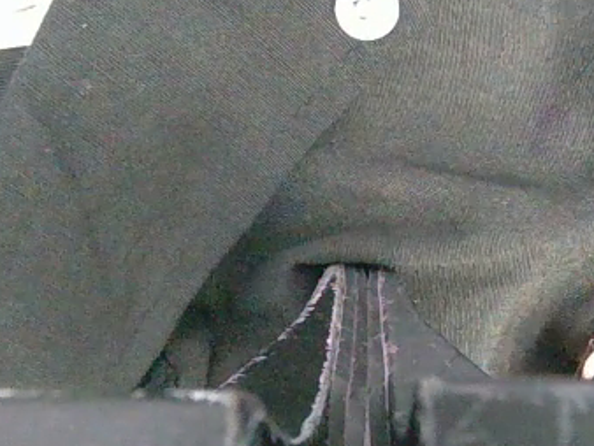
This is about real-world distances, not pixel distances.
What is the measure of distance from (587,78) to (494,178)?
0.030 meters

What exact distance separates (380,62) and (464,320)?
0.188ft

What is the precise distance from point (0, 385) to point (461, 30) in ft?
0.360

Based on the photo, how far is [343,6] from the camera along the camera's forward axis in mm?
125

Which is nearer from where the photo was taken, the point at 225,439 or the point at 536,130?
the point at 225,439

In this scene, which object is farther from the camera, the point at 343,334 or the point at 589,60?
the point at 589,60

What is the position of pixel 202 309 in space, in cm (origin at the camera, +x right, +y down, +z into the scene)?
(-1.8, 1.7, 14.2)

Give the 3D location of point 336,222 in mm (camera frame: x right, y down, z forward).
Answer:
(8, 0, 139)

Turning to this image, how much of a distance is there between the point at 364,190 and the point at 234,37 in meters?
0.039

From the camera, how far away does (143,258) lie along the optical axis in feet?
0.432

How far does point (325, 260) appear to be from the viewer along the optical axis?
0.454 ft

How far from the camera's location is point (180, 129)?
0.127 m

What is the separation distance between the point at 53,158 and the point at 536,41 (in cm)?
9.6

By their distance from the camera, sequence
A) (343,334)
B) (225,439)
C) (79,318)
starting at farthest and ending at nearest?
1. (79,318)
2. (343,334)
3. (225,439)

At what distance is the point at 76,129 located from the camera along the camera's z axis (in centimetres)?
12.5

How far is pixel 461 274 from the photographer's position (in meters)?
0.142

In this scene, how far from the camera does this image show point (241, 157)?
0.129 m

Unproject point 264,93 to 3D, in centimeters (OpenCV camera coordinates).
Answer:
(-0.6, -2.4, 12.7)

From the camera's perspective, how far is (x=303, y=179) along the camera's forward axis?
136mm

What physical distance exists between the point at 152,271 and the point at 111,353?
0.018m

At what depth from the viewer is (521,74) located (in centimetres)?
13.8

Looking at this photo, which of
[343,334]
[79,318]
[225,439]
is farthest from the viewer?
[79,318]
